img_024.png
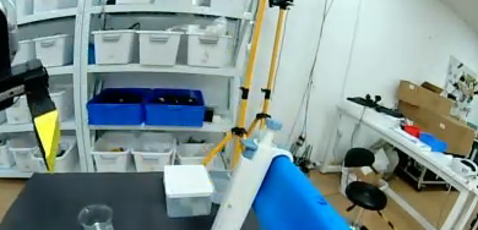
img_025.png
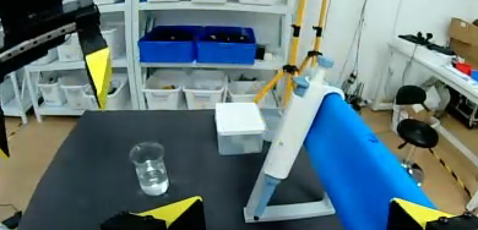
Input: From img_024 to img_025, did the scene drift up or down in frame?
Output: Up.
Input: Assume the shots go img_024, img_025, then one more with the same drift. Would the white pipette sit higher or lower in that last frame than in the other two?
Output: Higher.
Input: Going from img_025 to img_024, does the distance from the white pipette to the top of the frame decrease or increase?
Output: Increase.
